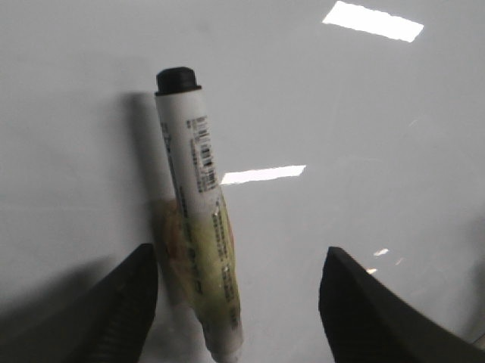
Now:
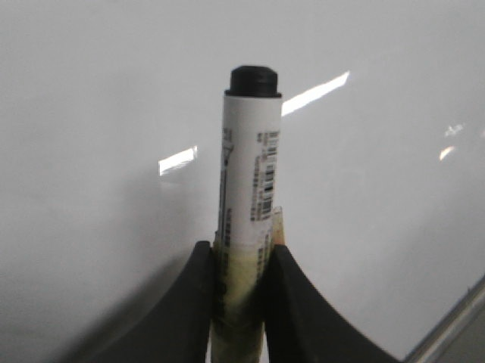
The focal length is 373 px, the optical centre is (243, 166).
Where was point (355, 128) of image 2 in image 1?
[341, 217]
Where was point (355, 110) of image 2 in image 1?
[347, 202]
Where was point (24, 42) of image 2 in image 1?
[127, 34]
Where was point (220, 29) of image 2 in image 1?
[275, 91]
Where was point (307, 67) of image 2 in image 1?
[324, 150]
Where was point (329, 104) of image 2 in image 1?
[330, 188]
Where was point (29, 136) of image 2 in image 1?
[92, 113]
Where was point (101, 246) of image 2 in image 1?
[105, 240]
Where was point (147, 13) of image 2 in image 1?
[227, 55]
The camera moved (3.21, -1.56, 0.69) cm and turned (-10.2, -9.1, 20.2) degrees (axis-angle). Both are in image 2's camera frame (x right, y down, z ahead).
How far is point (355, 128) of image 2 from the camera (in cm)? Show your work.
Same point in image 1: (341, 217)
Lens distortion: small
With the camera's turn undone = (341, 217) rotated by (10.2, 9.1, -20.2) degrees = (407, 103)
Shift in x = 407 − 355 = 52 px
Pixels from centre = 407 − 243 = 164 px
Depth = (focal length × move right − pixels from centre × move ahead) / shift = (373 × 3.21 − 164 × 0.69) / 52 = (1197.33 − 113.16) / 52 = 1084.17 / 52 = 20.8 cm
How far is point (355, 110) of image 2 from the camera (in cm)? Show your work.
Same point in image 1: (347, 202)
Lens distortion: small
With the camera's turn undone = (347, 202) rotated by (10.2, 9.1, -20.2) degrees = (409, 85)
Shift in x = 409 − 355 = 54 px
Pixels from centre = 409 − 243 = 166 px
Depth = (focal length × move right − pixels from centre × move ahead) / shift = (373 × 3.21 − 166 × 0.69) / 54 = (1197.33 − 114.54) / 54 = 1082.79 / 54 = 20.1 cm
